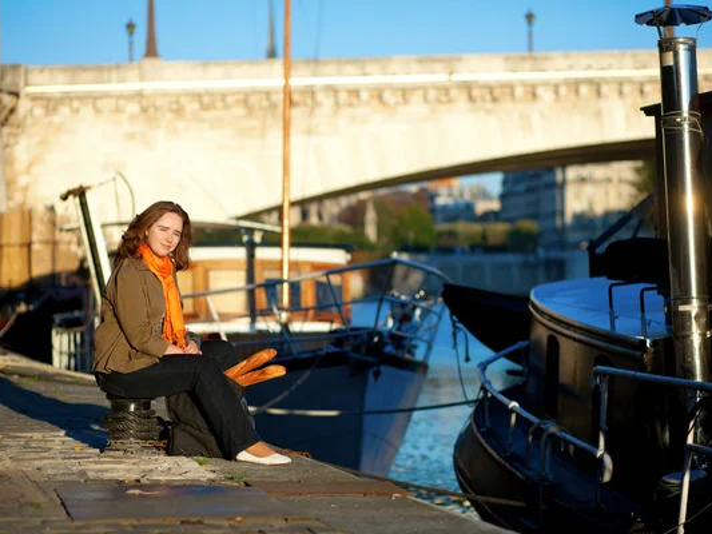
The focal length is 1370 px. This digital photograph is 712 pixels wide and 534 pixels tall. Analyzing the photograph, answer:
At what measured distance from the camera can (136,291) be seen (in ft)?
21.1

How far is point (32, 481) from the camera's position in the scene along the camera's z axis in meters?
5.99

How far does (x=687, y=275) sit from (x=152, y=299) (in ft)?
11.0

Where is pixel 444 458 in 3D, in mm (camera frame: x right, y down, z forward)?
(1239, 2693, 19177)

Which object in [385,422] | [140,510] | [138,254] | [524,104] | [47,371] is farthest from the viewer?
[524,104]

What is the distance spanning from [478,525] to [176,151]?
79.3 feet

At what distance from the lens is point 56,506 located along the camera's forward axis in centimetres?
532

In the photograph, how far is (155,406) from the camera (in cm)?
969

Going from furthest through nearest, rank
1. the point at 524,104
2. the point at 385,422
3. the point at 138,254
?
the point at 524,104 → the point at 385,422 → the point at 138,254

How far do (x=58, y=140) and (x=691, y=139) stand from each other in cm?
2206

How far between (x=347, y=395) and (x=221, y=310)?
10.3ft

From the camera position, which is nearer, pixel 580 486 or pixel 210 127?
pixel 580 486

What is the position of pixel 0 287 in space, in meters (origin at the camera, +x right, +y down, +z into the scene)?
(-5.65, 0.33, 21.77)

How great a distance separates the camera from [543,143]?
28.4 meters

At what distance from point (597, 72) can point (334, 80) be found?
17.9 ft

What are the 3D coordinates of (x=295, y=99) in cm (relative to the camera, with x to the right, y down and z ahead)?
(-125, -348, 2839)

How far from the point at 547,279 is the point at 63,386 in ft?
225

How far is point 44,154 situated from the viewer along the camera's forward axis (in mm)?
28515

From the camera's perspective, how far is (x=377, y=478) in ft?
20.9

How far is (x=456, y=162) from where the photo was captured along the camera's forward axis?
1141 inches

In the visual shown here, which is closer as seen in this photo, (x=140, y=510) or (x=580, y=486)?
(x=140, y=510)

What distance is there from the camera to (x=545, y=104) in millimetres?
28340

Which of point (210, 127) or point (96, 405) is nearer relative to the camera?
point (96, 405)
